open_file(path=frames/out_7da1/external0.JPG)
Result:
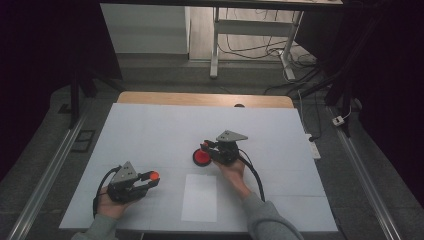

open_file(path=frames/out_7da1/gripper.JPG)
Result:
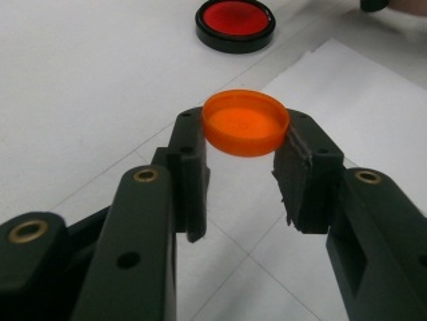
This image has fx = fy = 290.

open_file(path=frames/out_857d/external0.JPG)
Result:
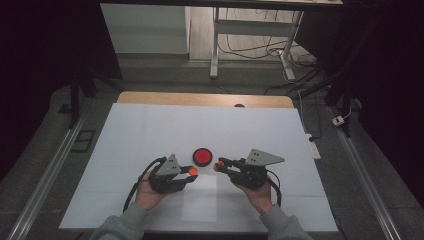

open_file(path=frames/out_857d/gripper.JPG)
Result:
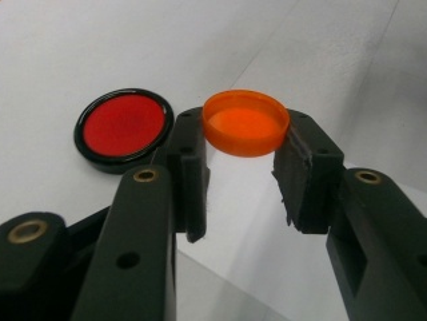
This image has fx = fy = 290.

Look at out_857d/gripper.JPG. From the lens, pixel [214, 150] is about 7.8 inches away.
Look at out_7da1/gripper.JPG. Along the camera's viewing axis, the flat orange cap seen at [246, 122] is 4.4 inches out.
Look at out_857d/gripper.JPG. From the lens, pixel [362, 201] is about 2.5 inches away.
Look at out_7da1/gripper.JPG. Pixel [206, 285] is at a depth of 5.4 inches.
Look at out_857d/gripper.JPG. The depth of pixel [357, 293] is 2.5 inches.
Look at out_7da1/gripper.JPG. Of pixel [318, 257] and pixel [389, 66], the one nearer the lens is pixel [318, 257].
